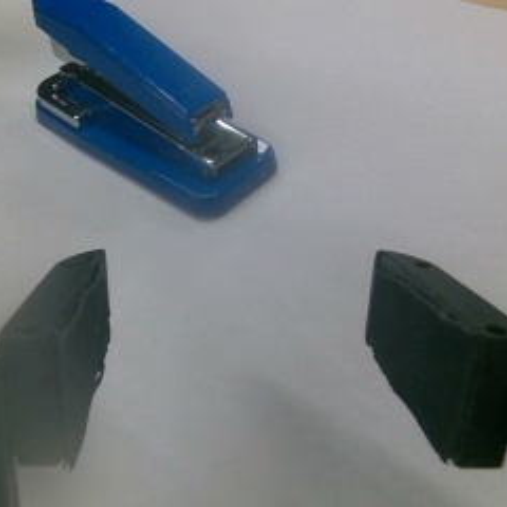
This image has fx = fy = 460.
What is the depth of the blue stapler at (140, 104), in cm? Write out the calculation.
Physical span ~ 5.8 cm
Opposite edges: (99, 159), (177, 56)
Span in pixels = sqrt((177 - 99)**2 + (159 - 56)**2) = 129 px
Depth = focal length * physical span / span in pixels = 460 * 5.8 / 129 = 20.7 cm
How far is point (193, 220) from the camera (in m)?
0.190
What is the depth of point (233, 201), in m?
0.191
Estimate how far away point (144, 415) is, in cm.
13.8
